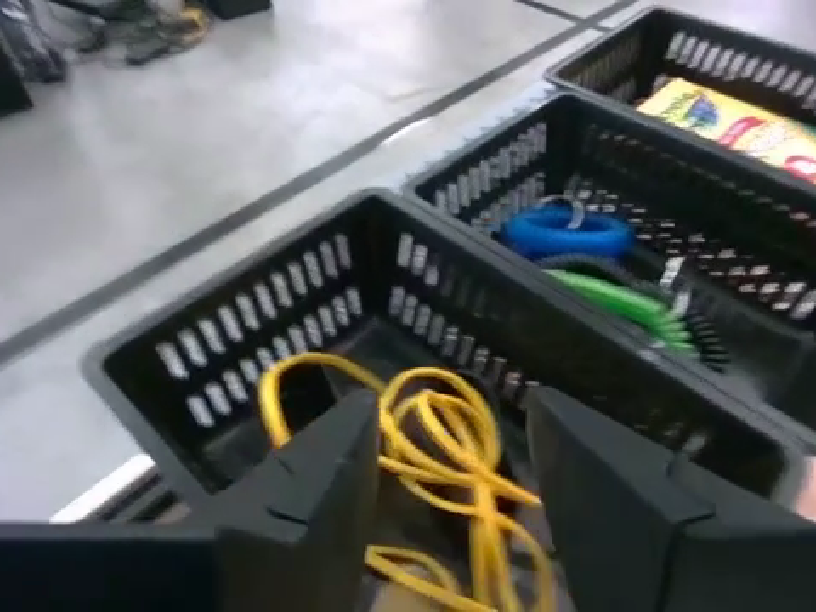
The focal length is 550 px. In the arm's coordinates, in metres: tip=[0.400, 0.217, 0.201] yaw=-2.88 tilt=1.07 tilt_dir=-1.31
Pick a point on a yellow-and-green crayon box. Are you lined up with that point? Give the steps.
Yellow-and-green crayon box: at (752, 126)
Where the gripper would land if lowered vertically: (439, 550)
Gap right in the image ≈ 0.158 m
Gap up in the image ≈ 0.187 m
Image right, in the arm's axes = (cos(yaw), sin(yaw)) = (cos(-2.88), sin(-2.88)) = (-0.966, -0.259)
Image up, in the arm's axes = (-sin(yaw), cos(yaw)) = (0.259, -0.966)
Move = gap right × image right + gap up × image up = 0.158 × (-0.966, -0.259) + 0.187 × (0.259, -0.966) = (-0.104, -0.222) m
New position = tip + move = (0.400, 0.217) + (-0.104, -0.222) = (0.296, -0.005) m
Distance to move = √((-0.104)² + (-0.222)²) = 0.245 m
Lined up (within 0.02 m)? 0.245 ≥ 0.02, so no
